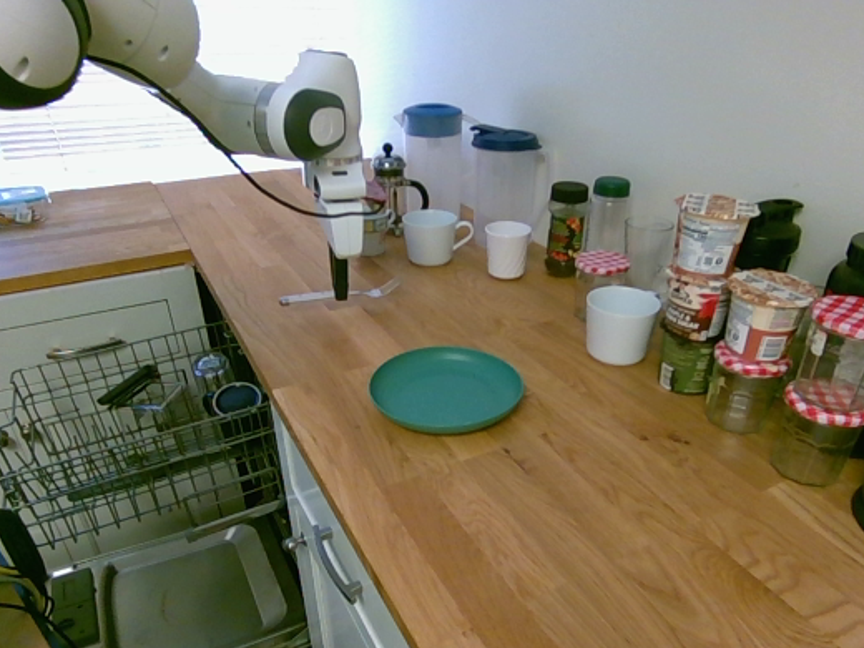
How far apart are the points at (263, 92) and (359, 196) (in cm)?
17.1
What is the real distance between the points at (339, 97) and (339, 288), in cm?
28.4
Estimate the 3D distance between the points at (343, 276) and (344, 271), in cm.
0.9
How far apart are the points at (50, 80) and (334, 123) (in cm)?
40.6
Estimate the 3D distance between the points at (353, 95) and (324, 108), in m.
0.080
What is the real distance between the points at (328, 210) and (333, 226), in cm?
2.2
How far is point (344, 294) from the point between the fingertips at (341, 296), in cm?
1.2
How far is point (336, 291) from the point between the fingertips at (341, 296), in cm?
2.0
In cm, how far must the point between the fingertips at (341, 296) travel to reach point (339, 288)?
2.3
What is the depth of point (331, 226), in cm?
87.1
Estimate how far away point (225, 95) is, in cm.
80.0
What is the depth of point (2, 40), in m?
0.416
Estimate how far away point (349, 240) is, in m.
0.884
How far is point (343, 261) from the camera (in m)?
0.980
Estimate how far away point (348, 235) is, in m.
0.881
